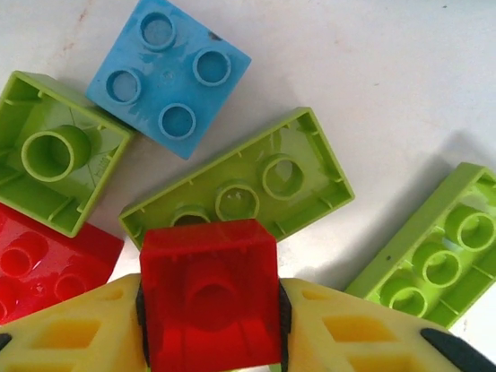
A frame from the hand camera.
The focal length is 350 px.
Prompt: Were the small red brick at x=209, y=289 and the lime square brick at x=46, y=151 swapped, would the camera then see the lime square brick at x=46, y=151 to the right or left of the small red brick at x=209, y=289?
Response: right

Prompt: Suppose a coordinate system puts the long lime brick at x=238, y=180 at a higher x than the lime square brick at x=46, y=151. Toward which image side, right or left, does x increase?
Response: right

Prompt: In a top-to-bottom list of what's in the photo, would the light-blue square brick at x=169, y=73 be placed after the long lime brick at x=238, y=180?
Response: no

